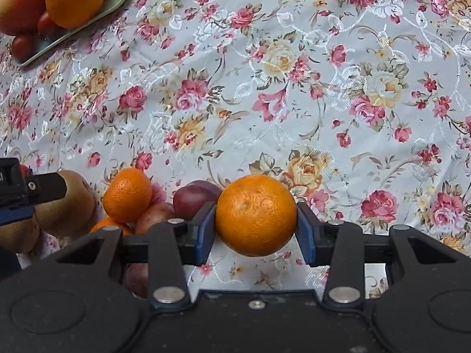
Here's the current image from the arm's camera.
relative to the floral cloth at (330,73), is the mandarin left or right in the picture? Left.
Against the floral cloth at (330,73), is the mandarin farther from or nearer to the camera? Reply farther or closer. Closer.
Can you confirm whether the mandarin is wider than 1.8 cm? Write 1 for yes and 0 for no. 1
As seen in the frame, should the floral cloth at (330,73) be carried up or down to reach the mandarin? Down.
